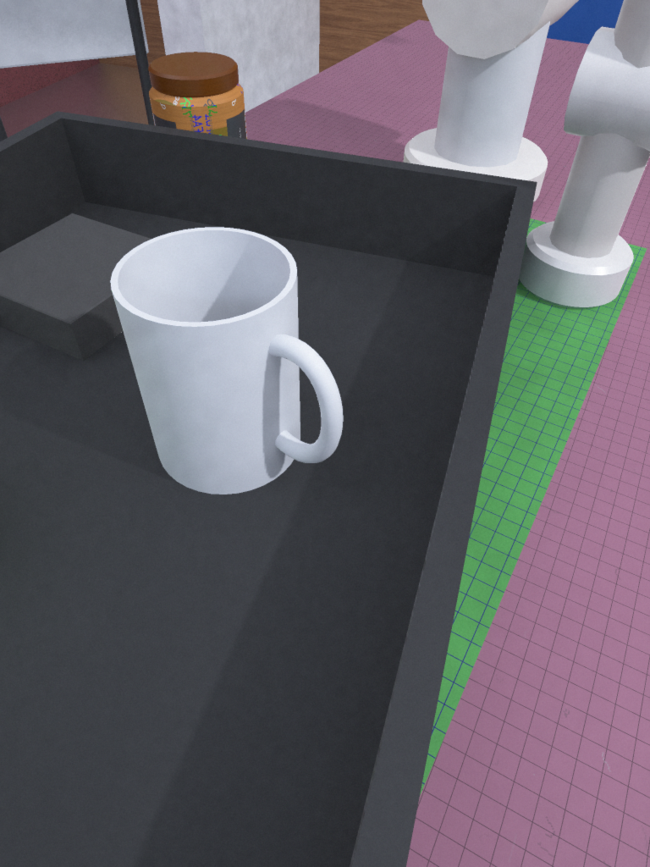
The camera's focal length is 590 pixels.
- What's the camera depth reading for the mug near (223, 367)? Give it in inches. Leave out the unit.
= 10.0
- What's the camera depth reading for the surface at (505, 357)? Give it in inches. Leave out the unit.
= 15.9
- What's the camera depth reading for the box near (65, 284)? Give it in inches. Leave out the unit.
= 15.5
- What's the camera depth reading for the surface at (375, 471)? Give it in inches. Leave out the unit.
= 12.9
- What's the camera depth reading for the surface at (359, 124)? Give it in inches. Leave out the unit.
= 27.7
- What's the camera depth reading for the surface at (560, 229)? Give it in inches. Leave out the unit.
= 16.9
